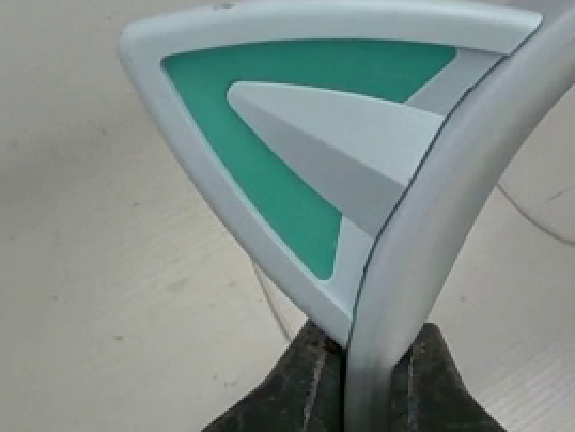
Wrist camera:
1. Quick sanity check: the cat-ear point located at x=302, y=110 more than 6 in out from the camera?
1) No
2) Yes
1) No
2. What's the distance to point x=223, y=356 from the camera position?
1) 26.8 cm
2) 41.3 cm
2) 41.3 cm
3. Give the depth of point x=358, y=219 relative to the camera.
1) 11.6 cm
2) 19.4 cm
1) 11.6 cm
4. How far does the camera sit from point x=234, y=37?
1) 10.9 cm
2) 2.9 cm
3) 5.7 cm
1) 10.9 cm
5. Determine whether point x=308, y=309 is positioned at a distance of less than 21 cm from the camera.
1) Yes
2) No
1) Yes
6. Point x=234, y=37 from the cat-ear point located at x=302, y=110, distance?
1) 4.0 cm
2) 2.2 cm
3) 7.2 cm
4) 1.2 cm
4) 1.2 cm
